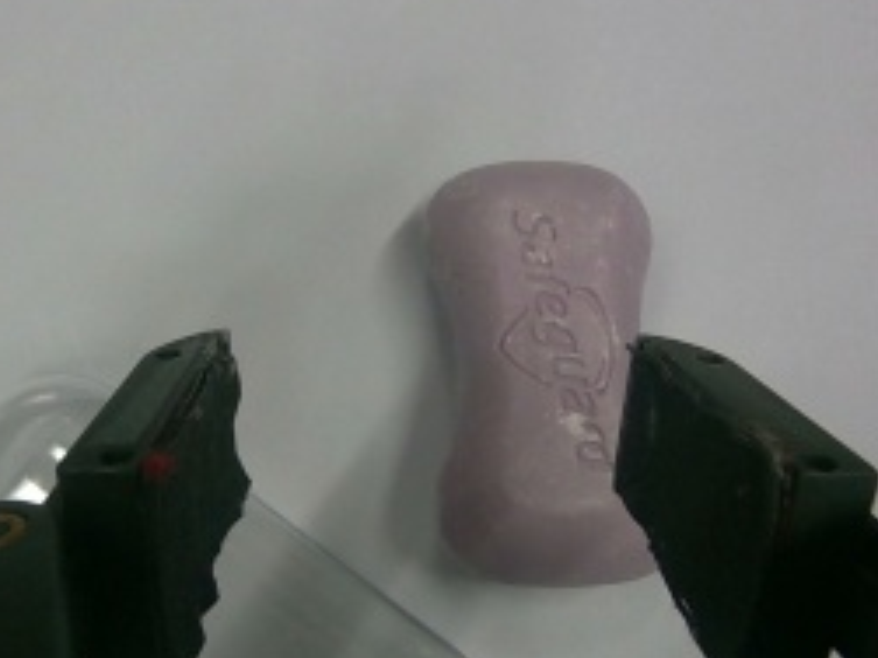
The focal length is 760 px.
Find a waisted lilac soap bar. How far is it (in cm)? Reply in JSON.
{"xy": [536, 225], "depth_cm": 16.4}
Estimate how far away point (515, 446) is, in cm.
15.0
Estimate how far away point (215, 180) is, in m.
0.199
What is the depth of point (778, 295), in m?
0.189
